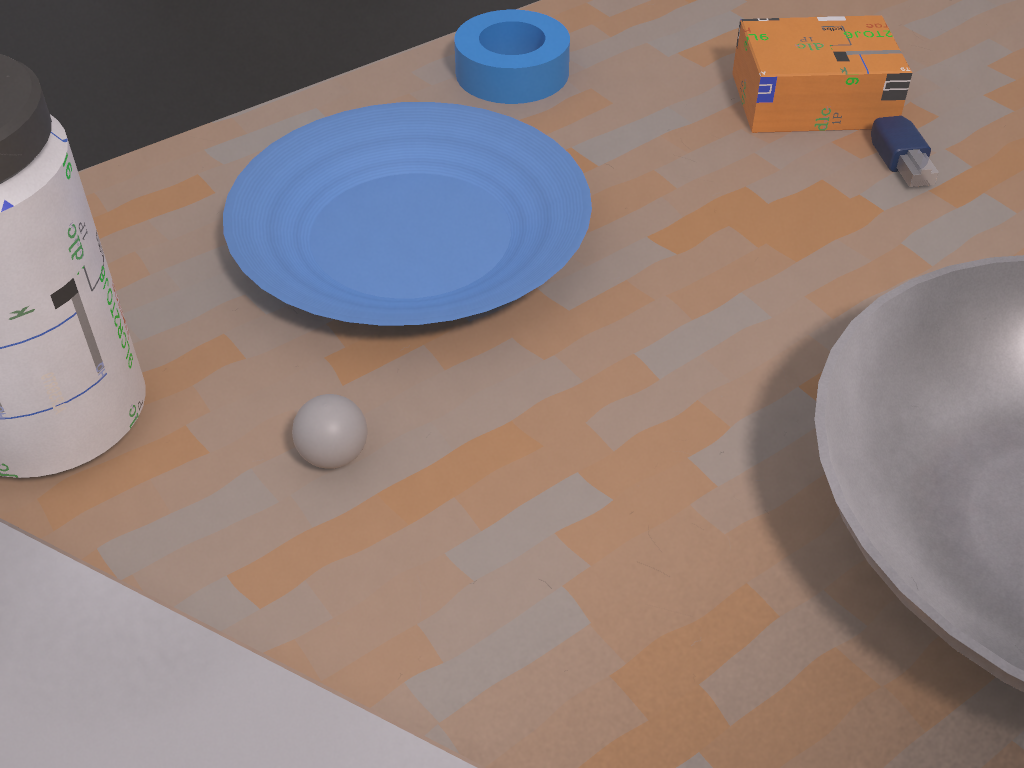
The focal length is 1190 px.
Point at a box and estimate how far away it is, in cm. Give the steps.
Location: (819, 73)
Edges: (733, 76), (911, 71)
Size in the image = √((911 − 733)² + (76 − 71)²) = 178 px
Real size ≈ 8.2 cm
Depth = focal length × real size ÷ size in the image = 1190 × 8.2 ÷ 178 = 54.8 cm
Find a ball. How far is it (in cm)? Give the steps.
Location: (329, 431)
Edges: (303, 405), (356, 457)
Size in the image = √((356 − 303)² + (457 − 405)²) = 74 px
Real size ≈ 2.4 cm
Depth = focal length × real size ÷ size in the image = 1190 × 2.4 ÷ 74 = 38.6 cm
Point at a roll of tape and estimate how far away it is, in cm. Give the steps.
Location: (512, 71)
Edges: (455, 57), (568, 57)
Size in the image = 568 − 455 = 113 px
Real size ≈ 5.3 cm
Depth = focal length × real size ÷ size in the image = 1190 × 5.3 ÷ 113 = 55.8 cm
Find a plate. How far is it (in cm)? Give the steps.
Location: (407, 213)
Edges: (223, 219), (591, 207)
Size in the image = √((591 − 223)² + (219 − 207)²) = 368 px
Real size ≈ 14.7 cm
Depth = focal length × real size ÷ size in the image = 1190 × 14.7 ÷ 368 = 47.5 cm
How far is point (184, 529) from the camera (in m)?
0.389
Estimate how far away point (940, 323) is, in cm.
41.7
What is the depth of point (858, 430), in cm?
38.8
